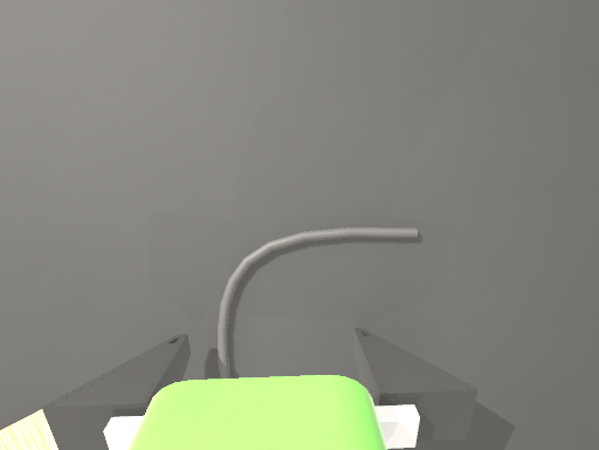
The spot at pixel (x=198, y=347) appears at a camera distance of 16.1 cm.
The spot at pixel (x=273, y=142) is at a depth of 16.0 cm.
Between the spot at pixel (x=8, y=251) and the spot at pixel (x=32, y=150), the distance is 5.5 cm.
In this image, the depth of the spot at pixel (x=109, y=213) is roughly 16.1 cm.
